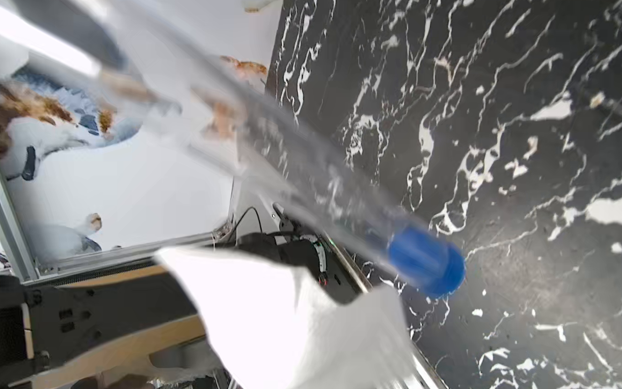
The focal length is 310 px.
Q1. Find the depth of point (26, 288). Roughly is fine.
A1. Approximately 23 cm.

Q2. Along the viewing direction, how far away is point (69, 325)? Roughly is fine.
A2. Point (69, 325) sits about 24 cm away.

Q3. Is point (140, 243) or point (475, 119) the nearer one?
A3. The closer one is point (475, 119).

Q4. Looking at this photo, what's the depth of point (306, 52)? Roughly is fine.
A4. It's about 44 cm away.

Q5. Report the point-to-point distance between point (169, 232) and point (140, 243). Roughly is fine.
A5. It comes to 6 cm.

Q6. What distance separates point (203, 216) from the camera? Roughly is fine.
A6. It's about 71 cm away.

